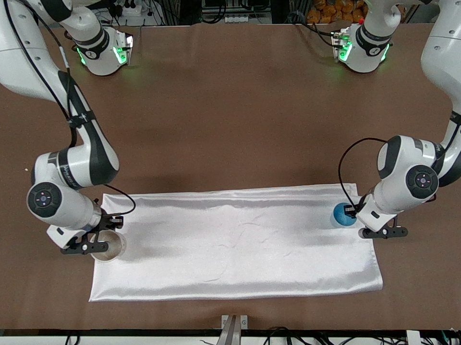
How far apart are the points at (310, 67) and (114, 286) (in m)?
1.09
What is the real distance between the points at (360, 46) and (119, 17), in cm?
176.2
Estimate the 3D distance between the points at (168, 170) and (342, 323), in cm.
74.8
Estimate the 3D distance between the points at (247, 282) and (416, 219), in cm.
60.0
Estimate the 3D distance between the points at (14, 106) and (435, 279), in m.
1.62
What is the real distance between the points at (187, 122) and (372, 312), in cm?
88.8
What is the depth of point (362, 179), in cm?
110.2
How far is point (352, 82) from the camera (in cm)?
124.2
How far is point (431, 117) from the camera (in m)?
1.19
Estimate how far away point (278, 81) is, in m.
1.25
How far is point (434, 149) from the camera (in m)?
0.70
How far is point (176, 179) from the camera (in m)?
1.13
